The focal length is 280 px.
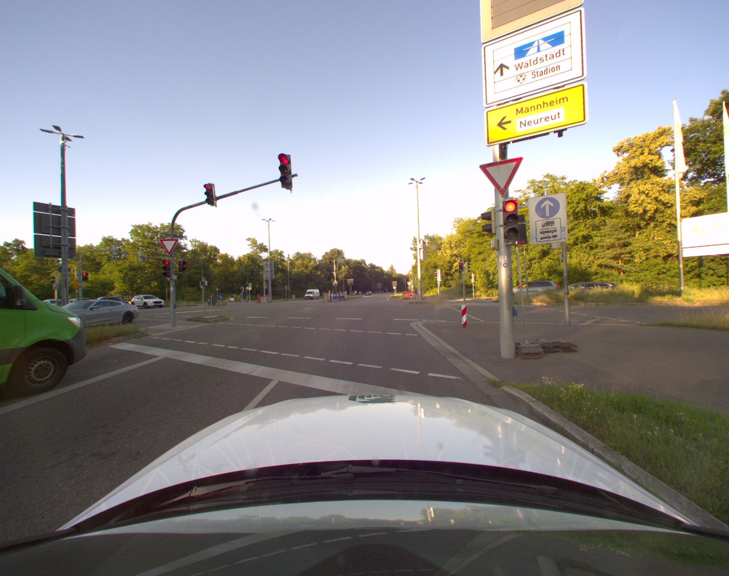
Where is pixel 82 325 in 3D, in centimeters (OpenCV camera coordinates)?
(-509, 67, 520)

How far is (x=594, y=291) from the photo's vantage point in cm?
1673

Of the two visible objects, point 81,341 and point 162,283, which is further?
point 162,283

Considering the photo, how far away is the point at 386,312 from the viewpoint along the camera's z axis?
16.6 m

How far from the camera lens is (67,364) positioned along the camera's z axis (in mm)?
4829

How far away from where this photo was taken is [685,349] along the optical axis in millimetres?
5600

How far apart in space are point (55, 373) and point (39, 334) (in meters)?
0.74

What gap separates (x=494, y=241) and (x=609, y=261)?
39461 mm

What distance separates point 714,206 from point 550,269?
14867 mm

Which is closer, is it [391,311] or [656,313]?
[656,313]

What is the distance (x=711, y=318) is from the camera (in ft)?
26.5

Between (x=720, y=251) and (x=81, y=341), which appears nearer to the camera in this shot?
(x=81, y=341)

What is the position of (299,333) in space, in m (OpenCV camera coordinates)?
(-2.21, 1.54, 9.75)

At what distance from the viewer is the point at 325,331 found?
33.3ft

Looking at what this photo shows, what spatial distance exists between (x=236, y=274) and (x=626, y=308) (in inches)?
2710

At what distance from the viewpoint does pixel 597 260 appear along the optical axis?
34.8 metres

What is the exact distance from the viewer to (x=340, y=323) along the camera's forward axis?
12.4 metres

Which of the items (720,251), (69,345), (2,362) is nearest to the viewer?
(2,362)

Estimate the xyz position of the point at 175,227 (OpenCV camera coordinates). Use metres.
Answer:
(-46.25, -14.47, 70.22)

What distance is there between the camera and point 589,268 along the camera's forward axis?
35.4m

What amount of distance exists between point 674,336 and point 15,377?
12.9 metres

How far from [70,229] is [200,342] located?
24.3 m

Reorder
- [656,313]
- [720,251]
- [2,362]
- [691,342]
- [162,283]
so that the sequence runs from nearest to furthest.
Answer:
[2,362]
[691,342]
[656,313]
[720,251]
[162,283]
